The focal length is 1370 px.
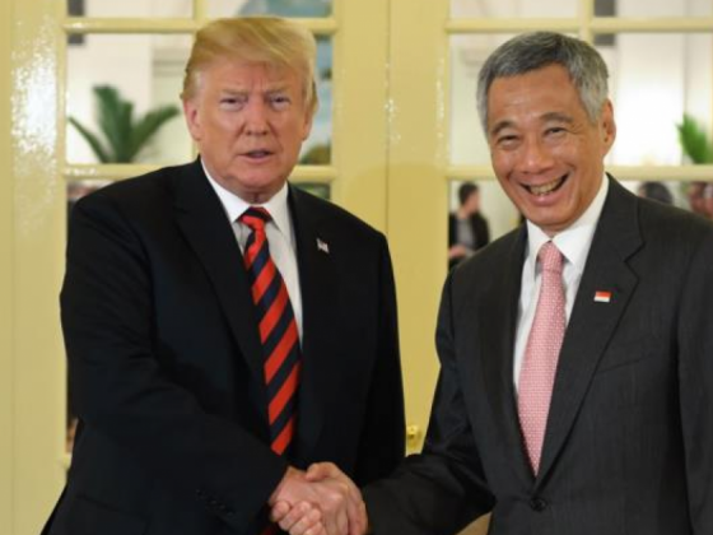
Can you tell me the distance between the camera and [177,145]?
3.13m

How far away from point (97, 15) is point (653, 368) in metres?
1.67

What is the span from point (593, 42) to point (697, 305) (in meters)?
1.20

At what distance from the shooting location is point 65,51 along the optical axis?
3.12m

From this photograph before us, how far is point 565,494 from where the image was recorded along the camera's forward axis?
208 centimetres

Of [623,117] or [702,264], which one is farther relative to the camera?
[623,117]

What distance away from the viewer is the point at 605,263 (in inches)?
83.6

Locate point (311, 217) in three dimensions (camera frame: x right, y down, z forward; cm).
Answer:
(-8, -9, 244)

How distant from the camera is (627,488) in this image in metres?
2.04

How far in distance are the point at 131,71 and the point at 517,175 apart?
4.08ft

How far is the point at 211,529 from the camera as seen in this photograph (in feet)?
7.30

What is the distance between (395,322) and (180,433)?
0.54 meters

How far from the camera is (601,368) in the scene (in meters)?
2.06

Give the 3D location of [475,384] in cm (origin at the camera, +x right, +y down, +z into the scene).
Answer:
(19, 19, 224)

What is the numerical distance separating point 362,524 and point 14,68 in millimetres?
1410

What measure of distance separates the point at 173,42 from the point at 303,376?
1.14 meters

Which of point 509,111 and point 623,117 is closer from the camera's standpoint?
point 509,111

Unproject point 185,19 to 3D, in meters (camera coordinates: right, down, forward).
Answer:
(-0.39, -0.56, 3.10)

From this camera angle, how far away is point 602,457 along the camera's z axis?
2056 millimetres

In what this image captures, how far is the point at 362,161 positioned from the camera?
308 centimetres

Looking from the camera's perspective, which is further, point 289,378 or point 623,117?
point 623,117
